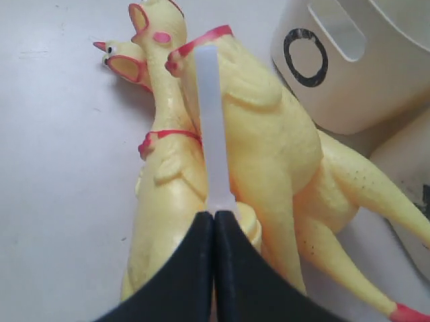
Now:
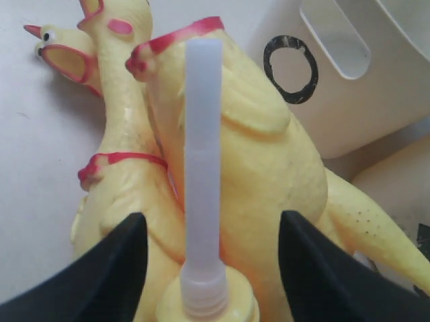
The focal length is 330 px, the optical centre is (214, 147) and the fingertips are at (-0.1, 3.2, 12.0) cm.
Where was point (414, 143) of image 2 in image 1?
[418, 118]
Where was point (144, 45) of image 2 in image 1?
[175, 51]
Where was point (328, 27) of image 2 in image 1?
[331, 19]
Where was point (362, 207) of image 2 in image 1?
[359, 167]
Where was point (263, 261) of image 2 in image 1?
[264, 198]
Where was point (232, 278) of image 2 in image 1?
[242, 207]
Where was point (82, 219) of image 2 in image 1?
[142, 179]
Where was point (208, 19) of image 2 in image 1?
[218, 28]
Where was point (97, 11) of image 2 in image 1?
[144, 27]
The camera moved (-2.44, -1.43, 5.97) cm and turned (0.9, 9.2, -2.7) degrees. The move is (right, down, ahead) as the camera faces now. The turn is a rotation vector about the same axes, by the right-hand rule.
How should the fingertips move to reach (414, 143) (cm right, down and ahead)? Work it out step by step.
Match in image 1: (418, 118)
Lens distortion: small
Corrected for the turn = (418, 118) rotated by (-0.9, -9.2, 2.7) degrees = (352, 133)
Parallax in x = 352 - 414 = -62 px
Pixels from centre = 352 - 214 = 138 px
Depth = (focal length * move right - pixels from centre * move ahead) / parallax = (330 * (-2.44) - 138 * 5.97) / (-62) = (-805.2 - 823.86) / (-62) = -1629.06 / (-62) = 26.3 cm
Right of the camera = (x - centre x) * depth / focal length = (414 - 214) * 26.3 / 330 = 15.9 cm
Down from the camera = (y - centre y) * depth / focal length = (143 - 147) * 26.3 / 330 = -0.3 cm
From the fingertips = (right, down, depth) - fingertips = (15.9, -0.3, 26.3) - (-0.1, 3.2, 12.0) = (16.0, -3.5, 14.3) cm
Would closing now pinch that exact spot? no
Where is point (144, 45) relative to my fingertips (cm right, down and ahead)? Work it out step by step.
Match in image 1: (175, 51)
Lens distortion: small
Corrected for the turn = (175, 51) rotated by (-0.9, -9.2, 2.7) degrees = (125, 51)
Parallax in x = 125 - 144 = -19 px
Pixels from centre = 125 - 214 = -89 px
Depth = (focal length * move right - pixels from centre * move ahead) / parallax = (330 * (-2.44) - (-89) * 5.97) / (-19) = (-805.2 - (-531.33)) / (-19) = -273.87 / (-19) = 14.4 cm
Right of the camera = (x - centre x) * depth / focal length = (144 - 214) * 14.4 / 330 = -3.1 cm
Down from the camera = (y - centre y) * depth / focal length = (45 - 147) * 14.4 / 330 = -4.5 cm
From the fingertips = (right, down, depth) - fingertips = (-3.1, -4.5, 14.4) - (-0.1, 3.2, 12.0) = (-3.0, -7.7, 2.4) cm
Would closing now pinch that exact spot? no
